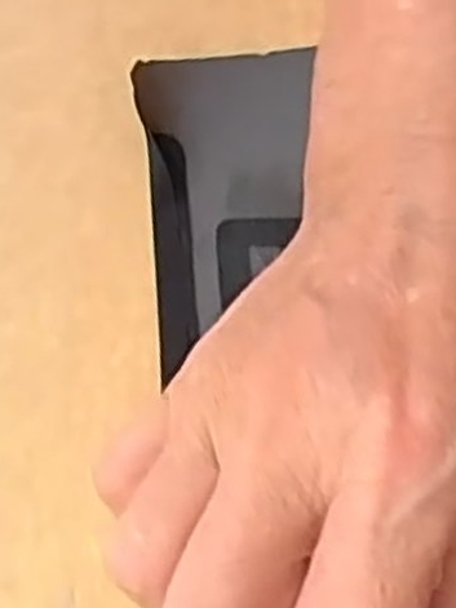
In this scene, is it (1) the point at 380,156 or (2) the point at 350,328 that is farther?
(1) the point at 380,156

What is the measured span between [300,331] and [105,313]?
70mm

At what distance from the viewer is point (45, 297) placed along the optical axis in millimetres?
259

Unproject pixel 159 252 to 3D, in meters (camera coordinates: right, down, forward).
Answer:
(-0.019, -0.014, 0.267)

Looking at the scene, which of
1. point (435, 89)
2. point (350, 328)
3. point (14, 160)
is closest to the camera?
point (350, 328)

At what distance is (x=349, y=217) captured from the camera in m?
0.23

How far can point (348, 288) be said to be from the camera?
21.1 centimetres

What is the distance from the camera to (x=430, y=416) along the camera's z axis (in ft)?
0.62

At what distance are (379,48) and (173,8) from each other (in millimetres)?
80

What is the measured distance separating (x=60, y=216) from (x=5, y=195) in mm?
17

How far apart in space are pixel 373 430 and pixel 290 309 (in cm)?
3.8

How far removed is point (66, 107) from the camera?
0.916 ft

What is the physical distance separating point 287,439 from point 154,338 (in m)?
0.07

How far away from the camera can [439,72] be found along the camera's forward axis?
9.24 inches

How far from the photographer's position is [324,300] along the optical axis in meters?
0.21

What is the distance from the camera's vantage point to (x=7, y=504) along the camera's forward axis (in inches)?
9.36

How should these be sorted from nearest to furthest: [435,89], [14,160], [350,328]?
[350,328] < [435,89] < [14,160]

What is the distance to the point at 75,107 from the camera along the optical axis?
28.0cm

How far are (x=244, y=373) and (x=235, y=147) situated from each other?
9.5 cm

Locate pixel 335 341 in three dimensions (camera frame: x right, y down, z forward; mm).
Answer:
(21, 7, 201)

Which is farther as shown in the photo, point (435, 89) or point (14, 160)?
point (14, 160)

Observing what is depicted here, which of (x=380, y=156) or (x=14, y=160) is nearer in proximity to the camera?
(x=380, y=156)

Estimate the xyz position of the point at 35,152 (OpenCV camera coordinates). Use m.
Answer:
(-0.054, -0.043, 0.273)
